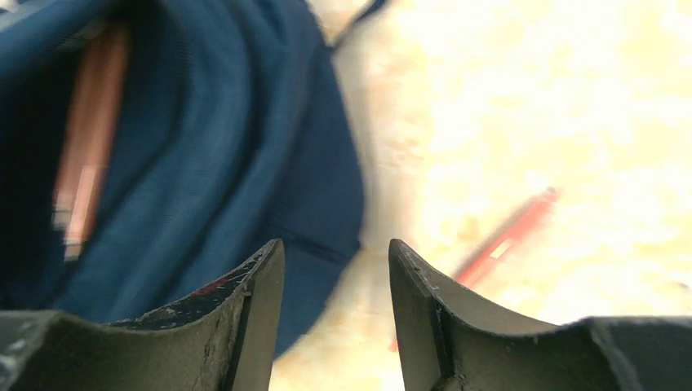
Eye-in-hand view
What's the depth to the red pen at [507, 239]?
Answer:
I'd estimate 0.228 m.
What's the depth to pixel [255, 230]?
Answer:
I'd estimate 0.184 m.
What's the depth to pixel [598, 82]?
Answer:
I'd estimate 0.233 m.
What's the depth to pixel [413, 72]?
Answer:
I'd estimate 0.277 m.
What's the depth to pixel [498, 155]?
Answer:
I'd estimate 0.242 m.
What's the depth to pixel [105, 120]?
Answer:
I'd estimate 0.205 m.
